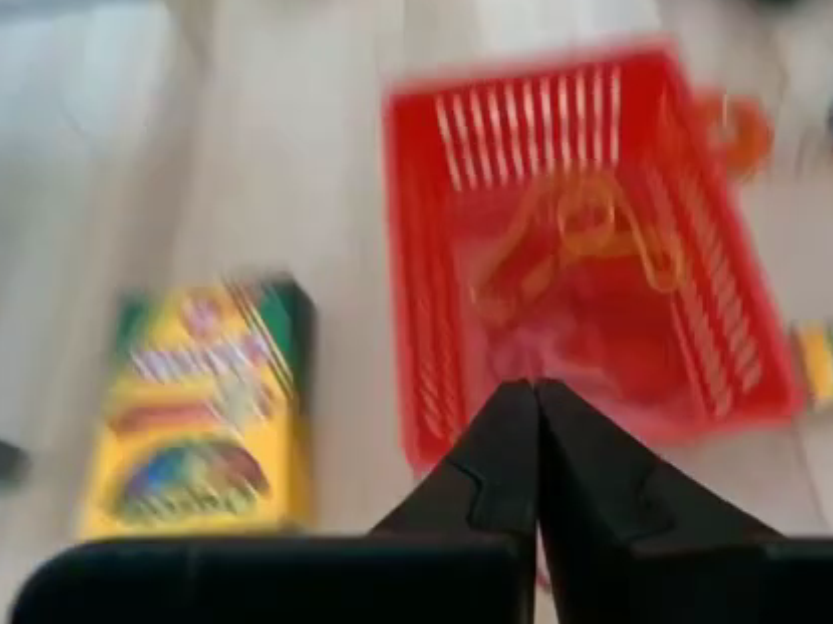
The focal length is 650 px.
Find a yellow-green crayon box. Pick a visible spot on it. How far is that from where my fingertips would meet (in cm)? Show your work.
Where the fingertips would meet: pixel (535, 414), depth ≈ 11.0 cm
Yellow-green crayon box: pixel (199, 466), depth ≈ 22.6 cm
Forward = object depth − fingertip depth = 22.6 − 11.0 = 11.6 cm
Right of the fingertips ≈ -10.6 cm
Down from the fingertips ≈ 3.9 cm
Total distance = √(forward² + right² + down²) = √(11.6² + (-10.6)² + 3.9²) = 16.2 cm
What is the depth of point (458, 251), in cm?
28.1
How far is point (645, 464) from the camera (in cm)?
7.4
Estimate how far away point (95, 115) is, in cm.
36.1
